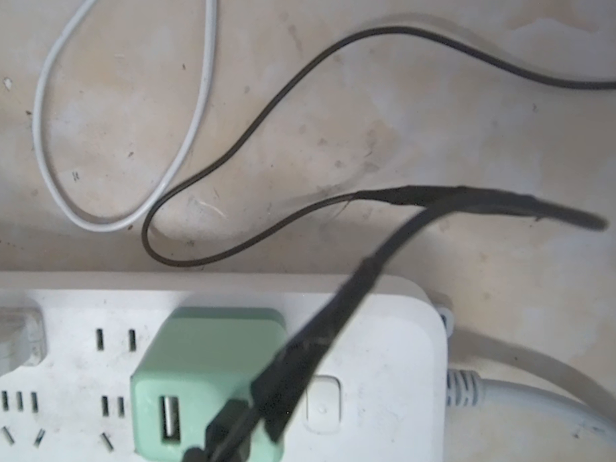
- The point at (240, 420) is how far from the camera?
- 0.112 meters
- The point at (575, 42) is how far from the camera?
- 0.166 meters
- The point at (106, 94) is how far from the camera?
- 0.161 meters
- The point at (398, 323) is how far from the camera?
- 0.159 meters
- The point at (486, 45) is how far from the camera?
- 0.165 meters
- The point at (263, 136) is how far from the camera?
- 0.168 meters
